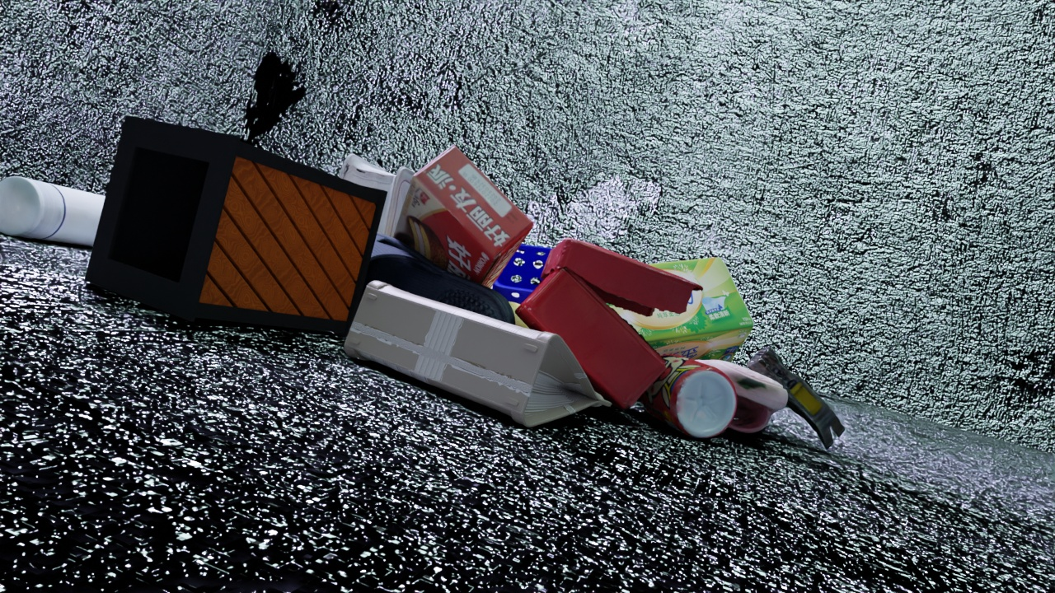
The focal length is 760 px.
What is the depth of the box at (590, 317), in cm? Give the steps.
Opposite edges: (519, 304), (666, 368)
Physical size ~ 14.2 cm
Size in the image = sqrt((666 - 519)**2 + (368 - 304)**2) = 160 px
Depth = focal length * physical size / size in the image = 760 * 14.2 / 160 = 67.5 cm
